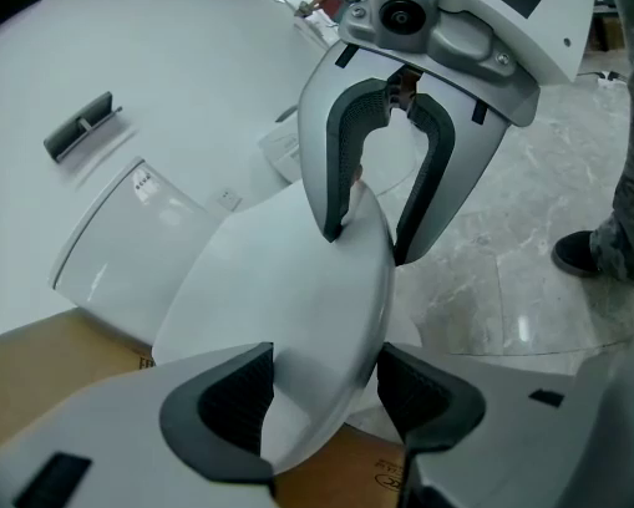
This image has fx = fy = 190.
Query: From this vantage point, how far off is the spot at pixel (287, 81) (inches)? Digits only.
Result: 42.3
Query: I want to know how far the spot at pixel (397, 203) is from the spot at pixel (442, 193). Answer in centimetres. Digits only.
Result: 73.8
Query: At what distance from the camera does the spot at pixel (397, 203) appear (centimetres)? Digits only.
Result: 73.3
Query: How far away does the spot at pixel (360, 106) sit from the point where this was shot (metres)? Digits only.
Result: 0.081
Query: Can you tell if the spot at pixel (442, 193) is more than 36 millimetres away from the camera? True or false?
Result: true
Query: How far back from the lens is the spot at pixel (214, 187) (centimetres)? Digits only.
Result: 72.3
